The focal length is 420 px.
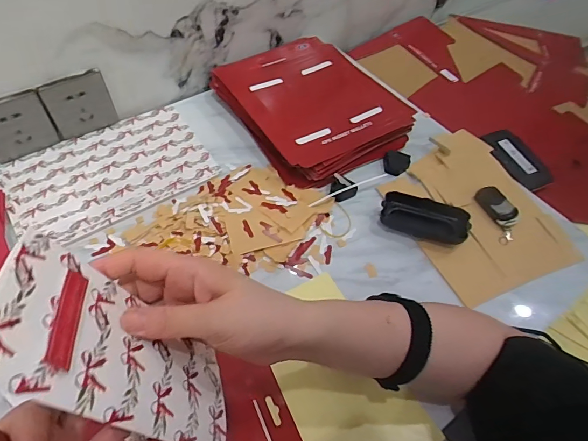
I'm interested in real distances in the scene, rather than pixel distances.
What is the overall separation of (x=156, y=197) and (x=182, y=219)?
0.056 m

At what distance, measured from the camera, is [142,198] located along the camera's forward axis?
0.557 meters

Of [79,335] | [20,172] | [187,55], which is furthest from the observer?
[187,55]

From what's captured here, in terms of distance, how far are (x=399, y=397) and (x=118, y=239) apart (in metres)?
0.376

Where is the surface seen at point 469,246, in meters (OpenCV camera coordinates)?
(0.231, 0.034, 0.549)

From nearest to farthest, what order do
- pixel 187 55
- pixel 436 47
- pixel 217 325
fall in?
pixel 217 325 → pixel 187 55 → pixel 436 47

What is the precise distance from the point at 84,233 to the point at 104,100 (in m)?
0.210

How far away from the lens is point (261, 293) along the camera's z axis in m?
0.285

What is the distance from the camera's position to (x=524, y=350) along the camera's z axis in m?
0.377

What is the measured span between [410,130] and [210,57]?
34.4 centimetres

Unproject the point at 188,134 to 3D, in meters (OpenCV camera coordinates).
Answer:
(-0.162, -0.132, 0.637)

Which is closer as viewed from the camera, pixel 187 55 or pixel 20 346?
pixel 20 346

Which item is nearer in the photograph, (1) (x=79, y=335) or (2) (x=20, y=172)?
(1) (x=79, y=335)

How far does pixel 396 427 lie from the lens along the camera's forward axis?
41.1cm

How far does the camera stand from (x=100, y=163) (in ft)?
1.938

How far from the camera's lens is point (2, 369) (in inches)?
7.44

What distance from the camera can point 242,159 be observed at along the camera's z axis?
626 millimetres

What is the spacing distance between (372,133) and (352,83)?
3.87 inches

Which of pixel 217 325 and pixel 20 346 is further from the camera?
pixel 217 325

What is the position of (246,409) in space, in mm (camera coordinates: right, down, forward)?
(-44, 174, 385)

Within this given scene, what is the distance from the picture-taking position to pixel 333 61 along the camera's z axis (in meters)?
0.699

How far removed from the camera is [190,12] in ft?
2.006

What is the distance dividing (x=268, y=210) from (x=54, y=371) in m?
0.363
